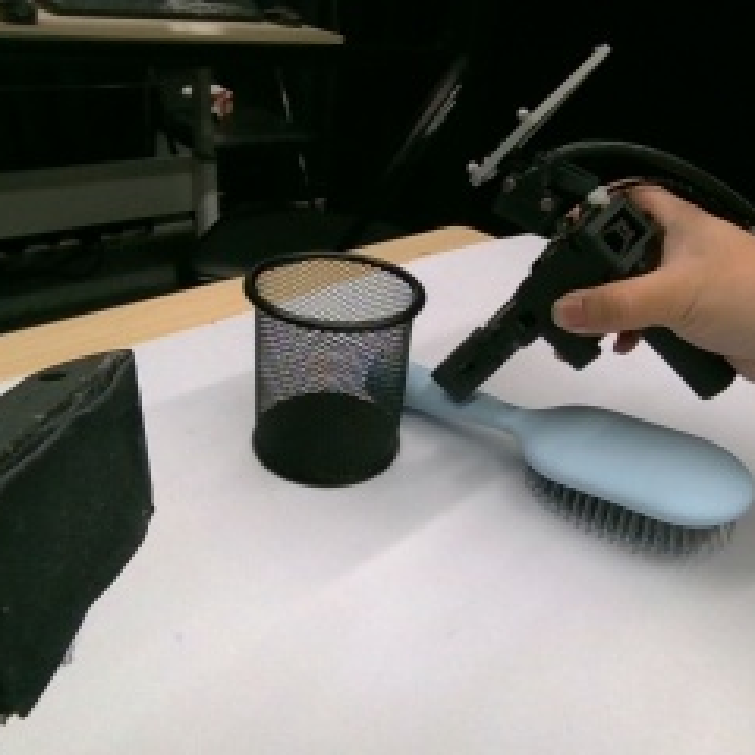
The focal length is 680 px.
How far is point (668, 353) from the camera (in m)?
0.34
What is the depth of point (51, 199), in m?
1.59
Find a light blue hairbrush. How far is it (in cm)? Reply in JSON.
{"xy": [649, 486], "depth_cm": 33.3}
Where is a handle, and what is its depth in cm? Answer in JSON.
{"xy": [699, 366], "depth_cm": 33.7}
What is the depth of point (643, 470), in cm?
34.0
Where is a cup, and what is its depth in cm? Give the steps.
Position in the image: (338, 303)
Edges: (335, 253), (335, 486)
Apparent span = 486 − 253 = 233 px
Real span ≈ 12.8 cm
Depth = focal length × real span ÷ apparent span = 680 × 12.8 ÷ 233 = 37.4 cm
